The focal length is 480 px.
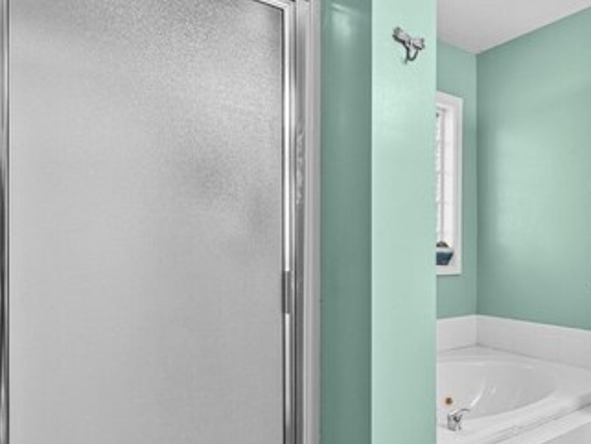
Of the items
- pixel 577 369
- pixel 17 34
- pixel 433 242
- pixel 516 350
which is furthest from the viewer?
pixel 516 350

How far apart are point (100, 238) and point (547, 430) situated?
1.68m

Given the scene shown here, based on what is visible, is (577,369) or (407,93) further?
(577,369)

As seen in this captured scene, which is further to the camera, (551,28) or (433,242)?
(551,28)

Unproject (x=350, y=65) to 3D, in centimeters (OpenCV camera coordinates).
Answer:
(17, -44, 139)

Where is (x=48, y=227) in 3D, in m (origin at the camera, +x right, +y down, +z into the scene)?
(-0.52, 0.02, 1.20)

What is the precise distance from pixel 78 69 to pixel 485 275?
2.57 metres

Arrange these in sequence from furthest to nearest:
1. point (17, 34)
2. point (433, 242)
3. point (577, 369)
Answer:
point (577, 369), point (433, 242), point (17, 34)

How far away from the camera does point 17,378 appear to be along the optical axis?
3.81 ft

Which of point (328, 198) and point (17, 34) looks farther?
point (328, 198)

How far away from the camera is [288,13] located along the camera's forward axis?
4.90ft

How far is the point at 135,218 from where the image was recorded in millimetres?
1287

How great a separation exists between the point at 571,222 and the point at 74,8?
2.44 metres

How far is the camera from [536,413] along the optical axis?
173cm

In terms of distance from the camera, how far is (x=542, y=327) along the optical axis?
2.58m

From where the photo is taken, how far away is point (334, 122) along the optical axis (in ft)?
4.79

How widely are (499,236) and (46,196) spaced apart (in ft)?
8.30

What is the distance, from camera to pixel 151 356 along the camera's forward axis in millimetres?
1287

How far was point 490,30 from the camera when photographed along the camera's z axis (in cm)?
280

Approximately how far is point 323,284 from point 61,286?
0.67m

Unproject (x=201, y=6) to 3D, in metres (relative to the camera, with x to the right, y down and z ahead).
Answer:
(-0.23, -0.57, 1.39)

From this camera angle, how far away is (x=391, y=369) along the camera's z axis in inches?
50.9

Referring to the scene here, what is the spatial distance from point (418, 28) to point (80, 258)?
42.7 inches
